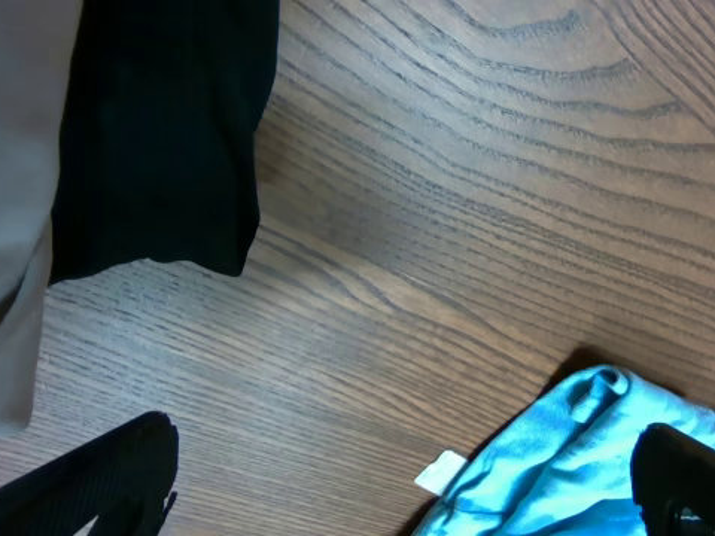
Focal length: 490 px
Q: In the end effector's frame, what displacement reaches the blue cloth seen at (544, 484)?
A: Using the gripper's own axes, the move from the fingertips to the blue cloth seen at (544, 484) is 2.8 inches to the right, 5.5 inches down and 4.2 inches forward.
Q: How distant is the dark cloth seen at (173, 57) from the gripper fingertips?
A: Distance from the claw tips to the dark cloth seen at (173, 57) is estimated at 3.7 inches.
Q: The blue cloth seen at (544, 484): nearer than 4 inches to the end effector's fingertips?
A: no
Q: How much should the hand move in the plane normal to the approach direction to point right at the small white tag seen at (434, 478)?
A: Getting the TCP in line with the small white tag seen at (434, 478) takes 0.6 inches to the right and 5.5 inches down.
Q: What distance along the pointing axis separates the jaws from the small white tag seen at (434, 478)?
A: The forward distance from the fingertips along the gripper's axis to the small white tag seen at (434, 478) is 4.3 inches.
